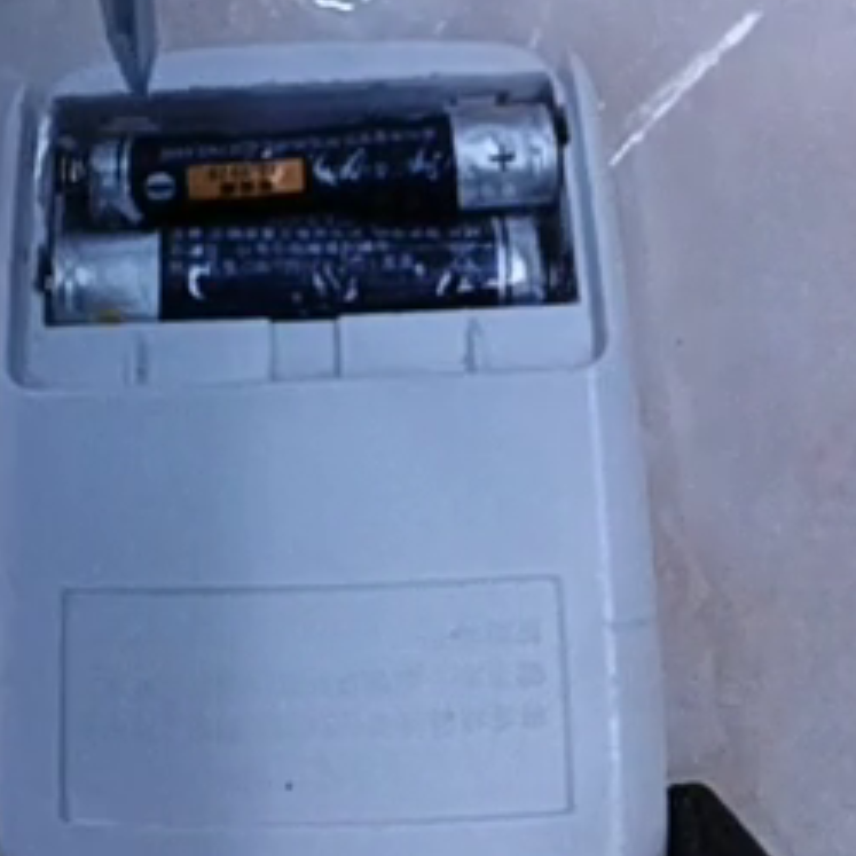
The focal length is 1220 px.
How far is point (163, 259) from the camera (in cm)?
10.3
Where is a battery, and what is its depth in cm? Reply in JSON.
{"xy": [273, 269], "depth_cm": 10.3}
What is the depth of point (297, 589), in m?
0.089
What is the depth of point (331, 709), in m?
0.085
